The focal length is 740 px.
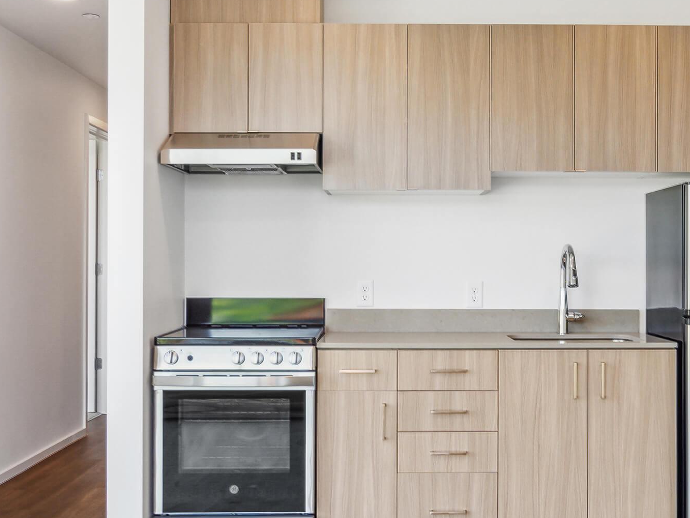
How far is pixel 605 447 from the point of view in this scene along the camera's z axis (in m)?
2.81

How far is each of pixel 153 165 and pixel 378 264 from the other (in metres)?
1.09

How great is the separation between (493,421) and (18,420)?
290 cm

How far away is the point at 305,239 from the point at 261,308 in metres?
0.38

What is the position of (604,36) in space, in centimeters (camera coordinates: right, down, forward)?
(109, -93, 307)

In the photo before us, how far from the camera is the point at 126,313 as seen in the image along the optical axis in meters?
2.85

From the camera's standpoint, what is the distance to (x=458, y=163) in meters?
3.11

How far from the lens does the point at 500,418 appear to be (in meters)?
2.85

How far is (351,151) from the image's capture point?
10.3 feet

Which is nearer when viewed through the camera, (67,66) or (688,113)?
(688,113)

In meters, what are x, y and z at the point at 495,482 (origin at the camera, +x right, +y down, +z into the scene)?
(0.59, 0.87, 2.84)

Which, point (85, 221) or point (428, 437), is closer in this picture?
point (428, 437)

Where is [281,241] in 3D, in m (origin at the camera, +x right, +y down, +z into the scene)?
(-0.29, -0.08, 3.50)

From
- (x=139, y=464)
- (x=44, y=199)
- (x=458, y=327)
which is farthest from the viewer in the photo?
(x=44, y=199)

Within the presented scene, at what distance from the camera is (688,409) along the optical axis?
2.76m

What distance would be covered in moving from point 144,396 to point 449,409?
1.16 metres

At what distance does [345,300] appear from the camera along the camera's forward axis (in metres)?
3.47

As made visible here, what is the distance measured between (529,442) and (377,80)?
63.0 inches

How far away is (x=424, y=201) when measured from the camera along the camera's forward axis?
3460mm

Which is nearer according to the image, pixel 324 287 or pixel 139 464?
pixel 139 464

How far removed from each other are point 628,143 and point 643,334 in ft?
2.85

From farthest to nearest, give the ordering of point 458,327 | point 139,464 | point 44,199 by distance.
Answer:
point 44,199, point 458,327, point 139,464

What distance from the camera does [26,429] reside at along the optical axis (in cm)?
449
